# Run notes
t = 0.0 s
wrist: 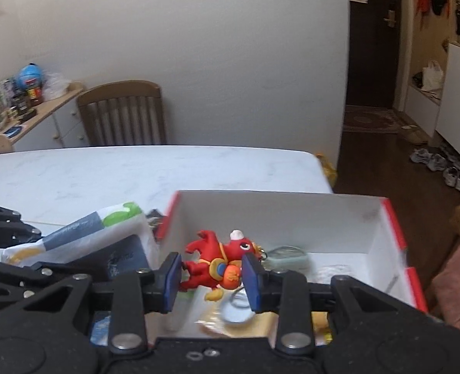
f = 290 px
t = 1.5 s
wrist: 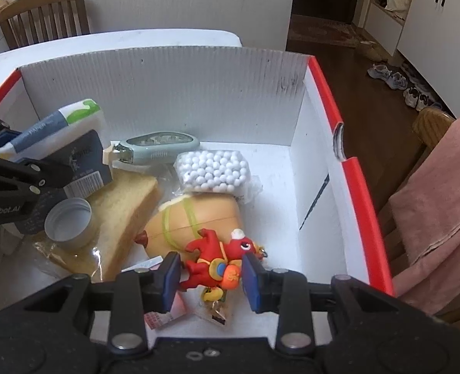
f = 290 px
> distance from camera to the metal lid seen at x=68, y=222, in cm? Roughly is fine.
18
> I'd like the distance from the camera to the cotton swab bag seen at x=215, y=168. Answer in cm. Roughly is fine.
18
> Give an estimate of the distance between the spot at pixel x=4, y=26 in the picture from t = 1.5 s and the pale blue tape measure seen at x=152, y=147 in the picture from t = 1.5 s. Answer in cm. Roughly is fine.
129
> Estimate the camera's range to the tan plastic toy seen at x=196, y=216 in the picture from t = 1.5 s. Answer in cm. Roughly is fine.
18
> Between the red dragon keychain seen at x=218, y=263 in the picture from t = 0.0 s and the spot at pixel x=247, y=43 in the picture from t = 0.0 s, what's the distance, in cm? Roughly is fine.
120
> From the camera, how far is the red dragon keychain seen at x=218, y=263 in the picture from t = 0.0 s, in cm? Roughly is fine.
15
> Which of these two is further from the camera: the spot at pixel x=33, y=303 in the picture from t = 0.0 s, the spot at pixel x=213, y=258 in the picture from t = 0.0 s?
spot at pixel x=213, y=258 in the picture from t = 0.0 s
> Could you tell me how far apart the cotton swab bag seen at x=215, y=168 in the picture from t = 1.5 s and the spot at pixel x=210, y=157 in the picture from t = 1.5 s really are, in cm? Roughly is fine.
1
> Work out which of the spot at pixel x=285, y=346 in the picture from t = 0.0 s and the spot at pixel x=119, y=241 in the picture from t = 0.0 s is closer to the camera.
spot at pixel x=285, y=346 in the picture from t = 0.0 s
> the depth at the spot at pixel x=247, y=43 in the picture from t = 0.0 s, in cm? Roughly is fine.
114
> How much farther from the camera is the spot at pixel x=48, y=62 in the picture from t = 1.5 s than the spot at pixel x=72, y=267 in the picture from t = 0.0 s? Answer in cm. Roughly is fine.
4
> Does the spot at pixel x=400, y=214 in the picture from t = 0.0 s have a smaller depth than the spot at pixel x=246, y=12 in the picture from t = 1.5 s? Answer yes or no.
No.
